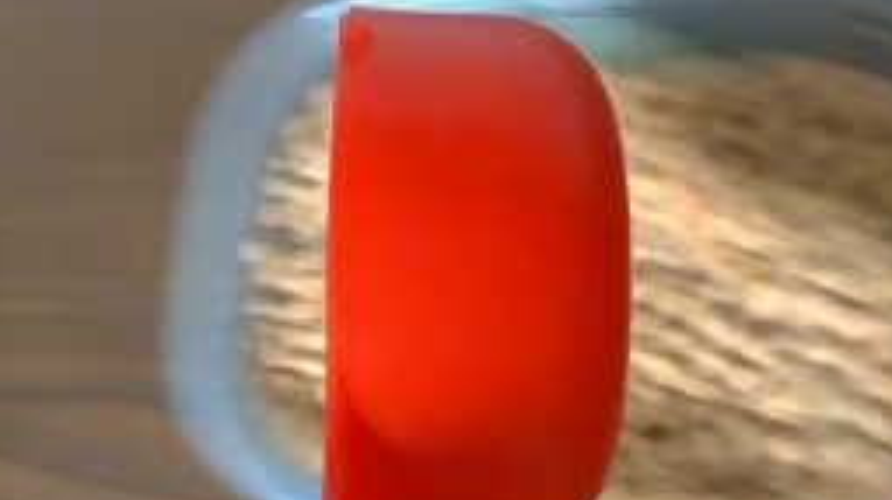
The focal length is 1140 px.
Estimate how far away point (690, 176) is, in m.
0.232
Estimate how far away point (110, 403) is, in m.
0.337
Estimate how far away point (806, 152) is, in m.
0.221
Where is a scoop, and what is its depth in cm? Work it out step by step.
Pixel: (480, 225)
Edge pixels: (326, 321), (626, 324)
Apparent size = √((626 - 326)² + (324 - 321)²) = 300 px
Real size ≈ 2.9 cm
Depth = focal length · real size / apparent size = 1140 · 2.9 / 300 = 11.0 cm
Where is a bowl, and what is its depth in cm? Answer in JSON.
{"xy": [785, 1], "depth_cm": 21.3}
